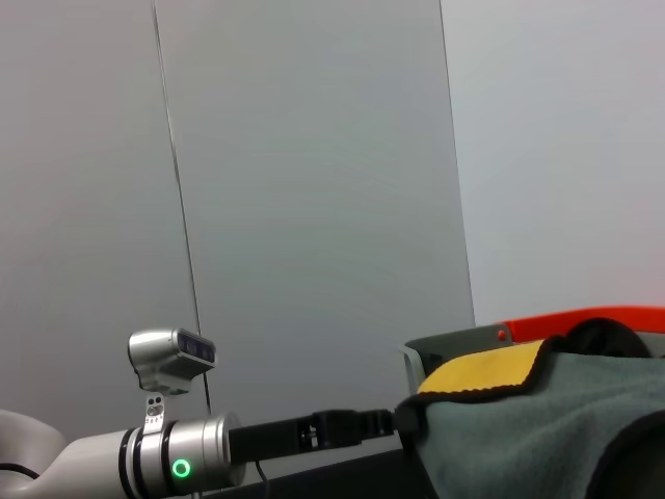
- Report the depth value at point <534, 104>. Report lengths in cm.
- 85.5 cm
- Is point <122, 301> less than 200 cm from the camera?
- yes
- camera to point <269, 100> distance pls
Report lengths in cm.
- 88.4 cm
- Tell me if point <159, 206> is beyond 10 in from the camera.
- yes
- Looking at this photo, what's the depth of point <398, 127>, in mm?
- 963 mm
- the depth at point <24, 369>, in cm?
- 76.1 cm
